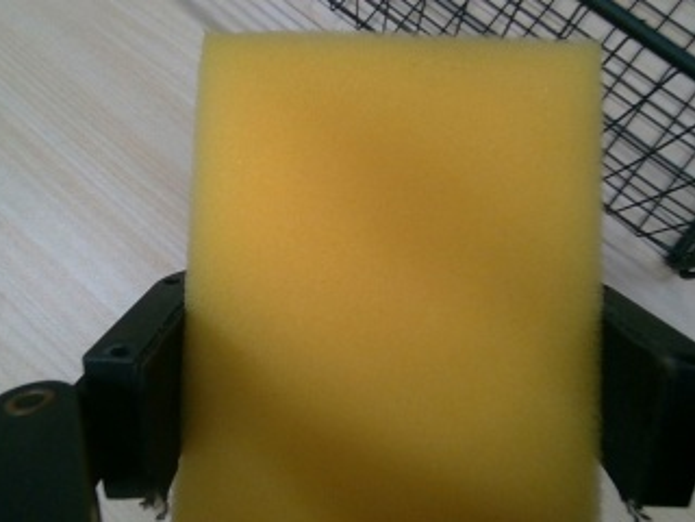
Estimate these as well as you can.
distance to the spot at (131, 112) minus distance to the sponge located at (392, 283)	110 millimetres.
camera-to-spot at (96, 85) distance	186 millimetres.
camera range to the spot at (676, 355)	67 millimetres.
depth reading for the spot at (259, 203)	75 millimetres.
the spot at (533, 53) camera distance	75 millimetres.
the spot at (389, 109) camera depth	75 millimetres.
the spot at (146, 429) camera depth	65 millimetres.
